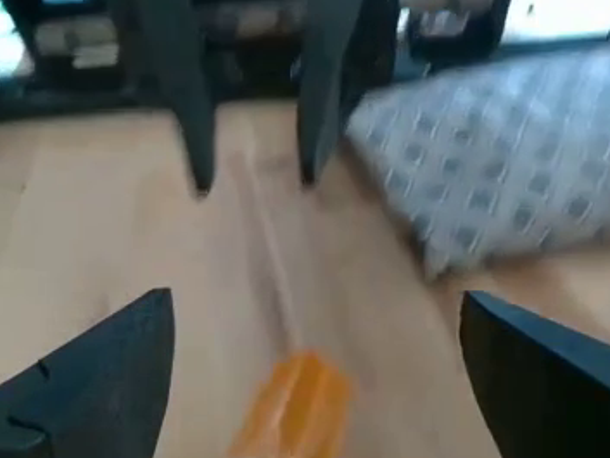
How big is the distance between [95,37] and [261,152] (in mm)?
269

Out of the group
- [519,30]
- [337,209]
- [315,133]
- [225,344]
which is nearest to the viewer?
[315,133]

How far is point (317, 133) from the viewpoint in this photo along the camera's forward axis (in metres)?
0.15

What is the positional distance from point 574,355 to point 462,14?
0.17m

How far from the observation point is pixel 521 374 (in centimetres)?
8.7

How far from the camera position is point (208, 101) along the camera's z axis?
0.549ft

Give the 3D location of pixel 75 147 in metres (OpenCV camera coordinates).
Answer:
(-0.201, -0.071, 0.474)

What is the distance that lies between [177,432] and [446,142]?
267 mm

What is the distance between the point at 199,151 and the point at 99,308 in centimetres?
21.0

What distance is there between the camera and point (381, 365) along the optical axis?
302 mm

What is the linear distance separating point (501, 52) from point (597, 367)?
23.87 inches

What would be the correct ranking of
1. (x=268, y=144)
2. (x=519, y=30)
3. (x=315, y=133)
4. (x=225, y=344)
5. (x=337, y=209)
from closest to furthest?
(x=315, y=133), (x=225, y=344), (x=337, y=209), (x=268, y=144), (x=519, y=30)

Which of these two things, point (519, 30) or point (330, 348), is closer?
point (330, 348)

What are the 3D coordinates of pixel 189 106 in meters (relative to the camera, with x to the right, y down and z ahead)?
(-0.034, -0.036, 0.159)

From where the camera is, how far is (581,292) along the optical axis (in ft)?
1.15

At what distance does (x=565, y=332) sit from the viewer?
0.09 meters

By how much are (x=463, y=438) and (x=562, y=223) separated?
0.16 meters

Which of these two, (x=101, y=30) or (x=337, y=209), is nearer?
(x=101, y=30)

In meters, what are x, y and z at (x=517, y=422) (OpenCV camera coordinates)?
(0.033, 0.030, 0.088)

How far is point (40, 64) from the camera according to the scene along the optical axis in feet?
0.69

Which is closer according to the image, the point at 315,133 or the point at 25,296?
the point at 315,133

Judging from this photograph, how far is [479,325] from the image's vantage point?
0.10 metres

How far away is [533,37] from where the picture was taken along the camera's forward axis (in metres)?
0.65
